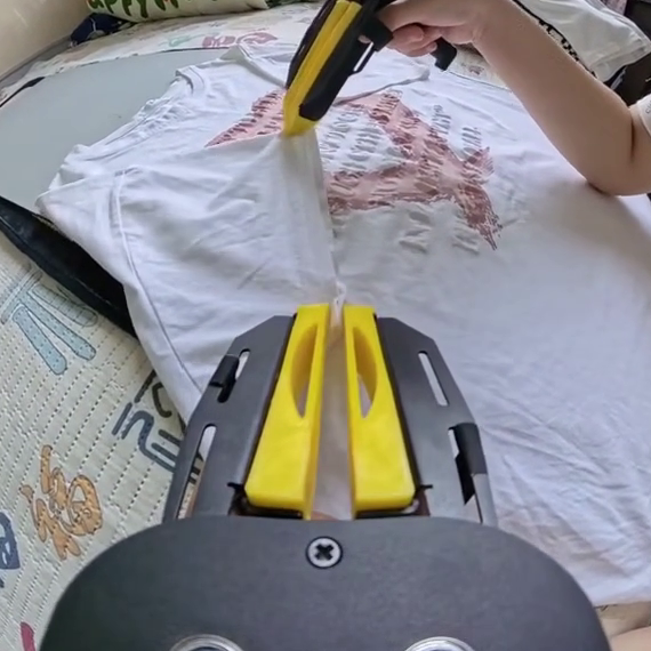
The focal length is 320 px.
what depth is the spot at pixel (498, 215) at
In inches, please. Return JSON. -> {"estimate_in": 16.4}
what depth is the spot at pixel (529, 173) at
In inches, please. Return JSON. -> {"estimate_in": 18.5}
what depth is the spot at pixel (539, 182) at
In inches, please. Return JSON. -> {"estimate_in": 18.0}
